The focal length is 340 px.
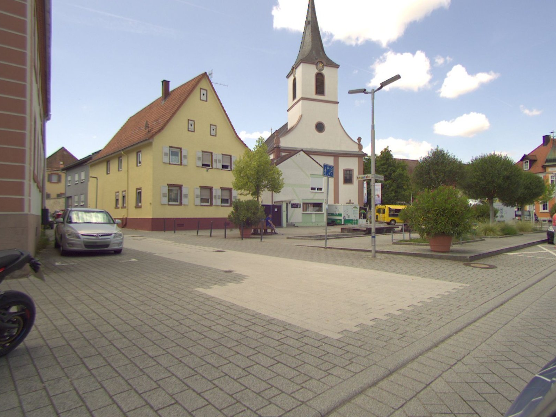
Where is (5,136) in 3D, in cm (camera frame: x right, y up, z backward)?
(-547, 138, -675)

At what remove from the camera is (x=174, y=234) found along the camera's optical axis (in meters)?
21.4

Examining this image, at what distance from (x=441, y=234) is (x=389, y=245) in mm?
2407

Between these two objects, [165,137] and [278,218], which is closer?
[165,137]

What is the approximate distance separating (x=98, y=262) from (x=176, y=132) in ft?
63.4

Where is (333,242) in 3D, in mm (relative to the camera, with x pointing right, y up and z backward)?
(2432, -1439, -15169)

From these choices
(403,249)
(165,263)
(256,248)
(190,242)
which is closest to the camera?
(165,263)

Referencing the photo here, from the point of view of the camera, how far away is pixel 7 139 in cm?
679

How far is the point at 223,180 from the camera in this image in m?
29.7

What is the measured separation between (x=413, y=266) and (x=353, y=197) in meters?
51.4

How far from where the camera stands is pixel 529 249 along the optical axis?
13291 millimetres

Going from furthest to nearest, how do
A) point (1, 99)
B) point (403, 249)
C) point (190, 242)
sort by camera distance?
point (190, 242)
point (403, 249)
point (1, 99)

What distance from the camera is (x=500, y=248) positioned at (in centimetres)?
1179

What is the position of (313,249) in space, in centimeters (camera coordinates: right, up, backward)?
(134, -147, -1298)

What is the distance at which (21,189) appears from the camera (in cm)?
692

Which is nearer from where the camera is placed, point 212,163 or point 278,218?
point 212,163

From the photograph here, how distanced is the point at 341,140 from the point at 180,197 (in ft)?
126

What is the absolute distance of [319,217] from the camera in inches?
1536

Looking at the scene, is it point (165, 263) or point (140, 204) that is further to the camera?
point (140, 204)

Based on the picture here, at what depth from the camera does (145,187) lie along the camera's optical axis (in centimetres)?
2622

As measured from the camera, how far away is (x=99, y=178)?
1360 inches

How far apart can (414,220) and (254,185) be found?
11618 mm

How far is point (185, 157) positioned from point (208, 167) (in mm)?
2290
